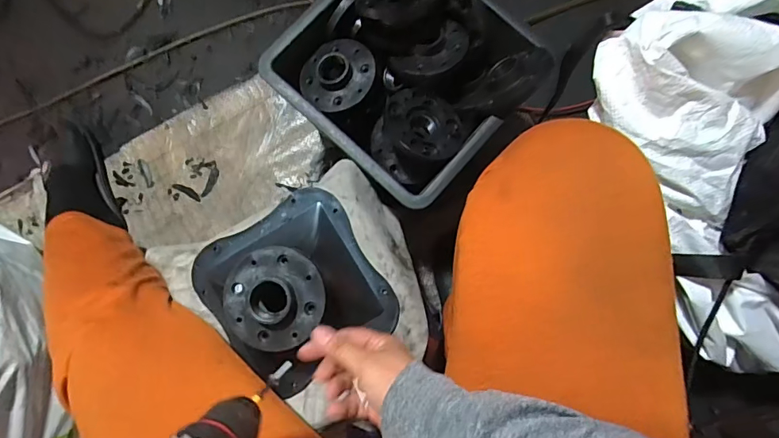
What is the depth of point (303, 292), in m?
0.410
